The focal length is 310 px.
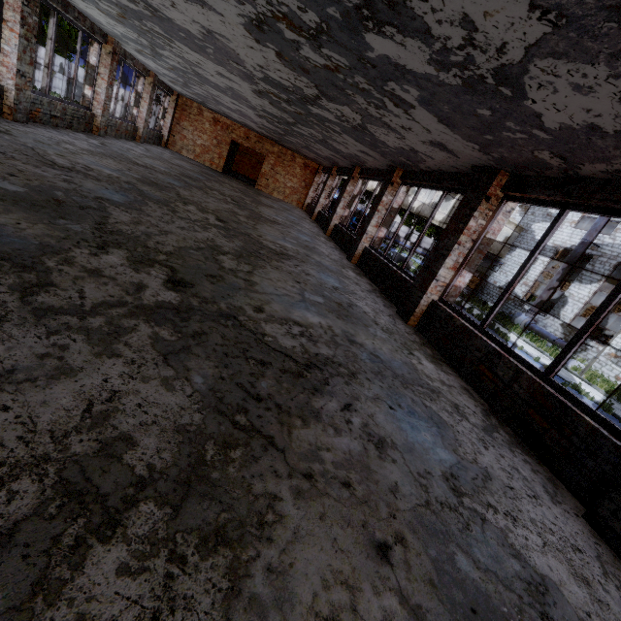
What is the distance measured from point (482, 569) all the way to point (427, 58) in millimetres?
4379

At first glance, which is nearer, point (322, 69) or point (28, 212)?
point (28, 212)

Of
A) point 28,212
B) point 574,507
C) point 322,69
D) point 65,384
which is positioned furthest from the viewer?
point 322,69

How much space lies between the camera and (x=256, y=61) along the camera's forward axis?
5.86 meters

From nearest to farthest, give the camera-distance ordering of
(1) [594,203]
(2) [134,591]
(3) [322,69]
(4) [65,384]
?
(2) [134,591] → (4) [65,384] → (1) [594,203] → (3) [322,69]

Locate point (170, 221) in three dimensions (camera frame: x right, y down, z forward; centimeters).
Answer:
(-260, -165, 577)

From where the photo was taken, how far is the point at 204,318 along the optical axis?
3207 mm

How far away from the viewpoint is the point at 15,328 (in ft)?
6.79

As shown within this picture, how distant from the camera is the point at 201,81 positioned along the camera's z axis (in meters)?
10.8

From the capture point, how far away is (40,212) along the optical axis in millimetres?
3773

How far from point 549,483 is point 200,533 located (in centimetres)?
355

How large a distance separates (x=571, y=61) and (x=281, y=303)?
3.68 meters

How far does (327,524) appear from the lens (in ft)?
5.83

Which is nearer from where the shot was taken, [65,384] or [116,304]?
[65,384]

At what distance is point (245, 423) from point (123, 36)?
506 inches

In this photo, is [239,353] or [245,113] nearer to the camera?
[239,353]

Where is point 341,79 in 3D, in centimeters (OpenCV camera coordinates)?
(47, -355, 477)

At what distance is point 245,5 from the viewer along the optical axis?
389 cm

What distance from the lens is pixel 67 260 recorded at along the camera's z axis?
3084 millimetres

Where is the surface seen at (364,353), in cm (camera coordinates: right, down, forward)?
(72, 58, 416)

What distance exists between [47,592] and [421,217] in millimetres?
29257

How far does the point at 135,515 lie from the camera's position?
4.65 feet

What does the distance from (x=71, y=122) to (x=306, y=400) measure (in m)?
12.9
